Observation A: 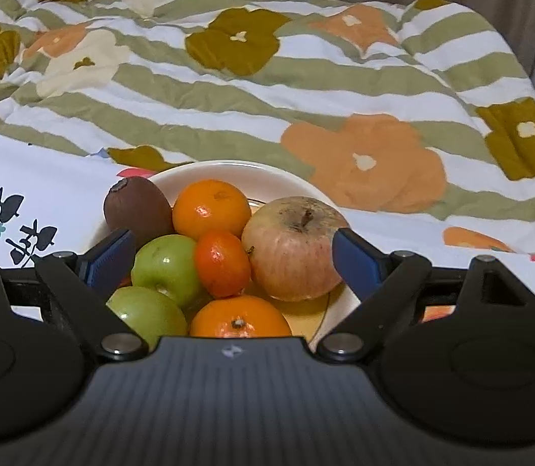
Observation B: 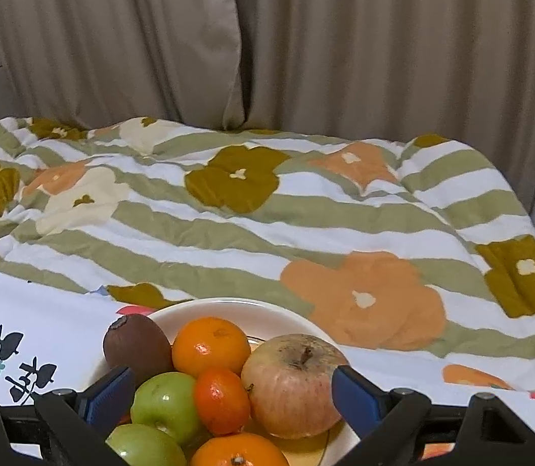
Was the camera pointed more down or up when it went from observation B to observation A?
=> Down
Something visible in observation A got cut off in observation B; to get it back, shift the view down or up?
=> Down
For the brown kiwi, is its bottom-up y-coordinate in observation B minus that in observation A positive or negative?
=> Negative
